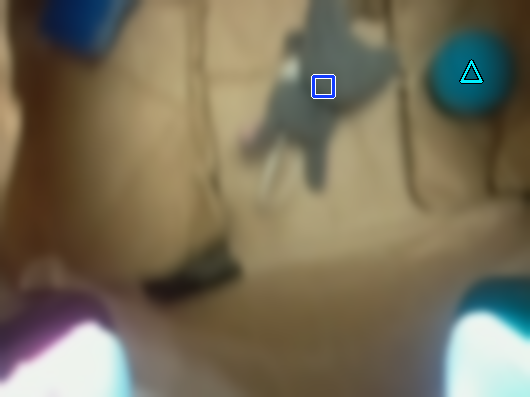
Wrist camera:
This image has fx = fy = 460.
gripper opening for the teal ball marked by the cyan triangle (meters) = 0.039
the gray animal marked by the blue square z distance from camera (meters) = 0.204
